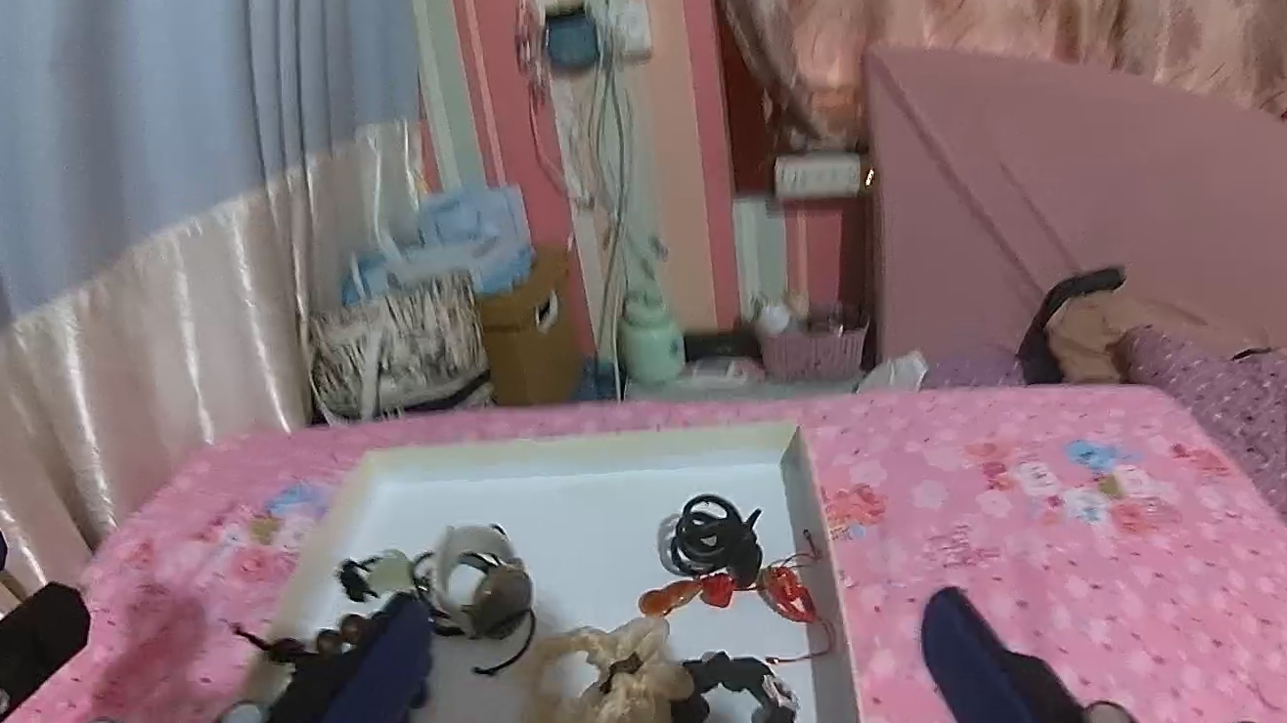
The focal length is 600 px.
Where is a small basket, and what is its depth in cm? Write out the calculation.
Location: (793, 355)
Endpoints: (762, 359), (862, 352)
Apparent size = √((862 - 762)² + (359 - 352)²) = 100 px
Real size ≈ 17.8 cm
Depth = focal length × real size / apparent size = 600 × 17.8 / 100 = 106.8 cm
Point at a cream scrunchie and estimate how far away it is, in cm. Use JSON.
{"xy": [635, 690], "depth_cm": 25.3}
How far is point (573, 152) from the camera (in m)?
0.976
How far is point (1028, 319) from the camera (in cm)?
91.3
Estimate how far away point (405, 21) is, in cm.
82.0
